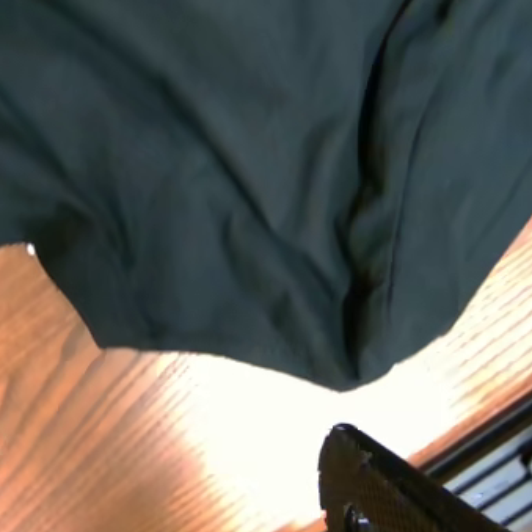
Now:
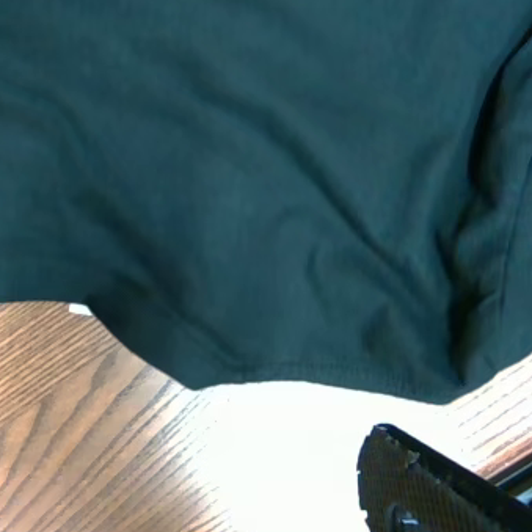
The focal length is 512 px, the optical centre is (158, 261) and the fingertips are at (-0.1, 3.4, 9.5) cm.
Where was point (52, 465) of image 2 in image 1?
[26, 441]
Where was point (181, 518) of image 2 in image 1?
[165, 487]
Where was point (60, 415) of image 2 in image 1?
[31, 388]
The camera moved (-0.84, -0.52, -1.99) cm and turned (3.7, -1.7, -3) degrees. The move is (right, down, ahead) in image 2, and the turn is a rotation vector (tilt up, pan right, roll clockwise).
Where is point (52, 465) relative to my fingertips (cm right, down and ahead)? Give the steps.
Match in image 1: (26, 441)
Lens distortion: small
Corrected for the turn = (26, 441) rotated by (-3.7, 1.7, 3) degrees = (29, 471)
Parallax in x = 29 - 52 = -23 px
Pixels from centre = 29 - 158 = -129 px
Depth = (focal length * move right - pixels from centre * move ahead) / parallax = (512 * (-0.84) - (-129) * (-1.99)) / (-23) = (-430.08 - 256.71) / (-23) = -686.79 / (-23) = 29.9 cm
Right of the camera = (x - centre x) * depth / focal length = (52 - 158) * 29.9 / 512 = -6.2 cm
Down from the camera = (y - centre y) * depth / focal length = (465 - 261) * 29.9 / 512 = 11.9 cm
From the fingertips = (right, down, depth) - fingertips = (-6.2, 11.9, 29.9) - (-0.1, 3.4, 9.5) = (-6.1, 8.5, 20.4) cm
Is that point where the fingertips would close? no
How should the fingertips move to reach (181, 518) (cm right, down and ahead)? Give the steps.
Match in image 1: (165, 487)
Lens distortion: small
Corrected for the turn = (165, 487) rotated by (-3.7, 1.7, 3) degrees = (168, 528)
Parallax in x = 168 - 181 = -13 px
Pixels from centre = 168 - 158 = 10 px
Depth = (focal length * move right - pixels from centre * move ahead) / parallax = (512 * (-0.84) - 10 * (-1.99)) / (-13) = (-430.08 - (-19.9)) / (-13) = -410.18 / (-13) = 31.6 cm
Right of the camera = (x - centre x) * depth / focal length = (181 - 158) * 31.6 / 512 = 1.4 cm
Down from the camera = (y - centre y) * depth / focal length = (518 - 261) * 31.6 / 512 = 15.9 cm
From the fingertips = (right, down, depth) - fingertips = (1.4, 15.9, 31.6) - (-0.1, 3.4, 9.5) = (1.5, 12.5, 22.1) cm
Is that point where the fingertips would close? no
